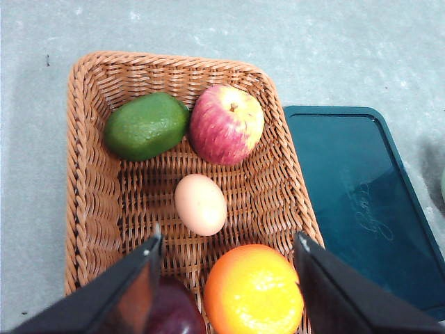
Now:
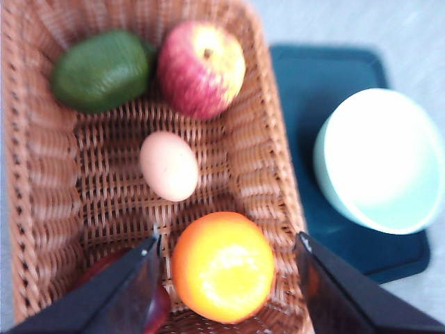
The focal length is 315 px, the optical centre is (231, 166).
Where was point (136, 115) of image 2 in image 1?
[170, 164]
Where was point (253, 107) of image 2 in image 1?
[272, 152]
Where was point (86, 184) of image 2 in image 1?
[126, 223]
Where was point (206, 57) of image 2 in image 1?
[232, 109]
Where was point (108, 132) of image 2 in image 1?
[146, 178]
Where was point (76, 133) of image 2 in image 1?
[120, 179]
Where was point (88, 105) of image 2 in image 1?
[134, 151]
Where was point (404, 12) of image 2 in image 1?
[396, 79]
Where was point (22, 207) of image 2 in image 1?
[79, 230]
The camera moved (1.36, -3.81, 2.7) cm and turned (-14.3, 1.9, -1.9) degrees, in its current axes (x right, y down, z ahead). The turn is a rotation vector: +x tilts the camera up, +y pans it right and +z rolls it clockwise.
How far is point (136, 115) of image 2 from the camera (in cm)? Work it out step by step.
Match in image 1: (170, 164)
Lens distortion: small
Corrected for the turn = (170, 164) rotated by (14.3, -1.9, 1.9) degrees = (158, 81)
Shift in y = 81 - 115 = -34 px
Pixels from centre = 81 - 166 = -85 px
Depth = (focal length · move down - pixels from centre · move ahead) / shift = (315 · (-3.81) - (-85) · 2.7) / (-34) = (-1200.15 - (-229.5)) / (-34) = -970.65 / (-34) = 28.5 cm
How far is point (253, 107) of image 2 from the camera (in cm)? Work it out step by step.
Match in image 1: (272, 152)
Lens distortion: small
Corrected for the turn = (272, 152) rotated by (14.3, -1.9, 1.9) degrees = (265, 72)
Shift in y = 72 - 107 = -35 px
Pixels from centre = 72 - 166 = -94 px
Depth = (focal length · move down - pixels from centre · move ahead) / shift = (315 · (-3.81) - (-94) · 2.7) / (-35) = (-1200.15 - (-253.8)) / (-35) = -946.35 / (-35) = 27.0 cm
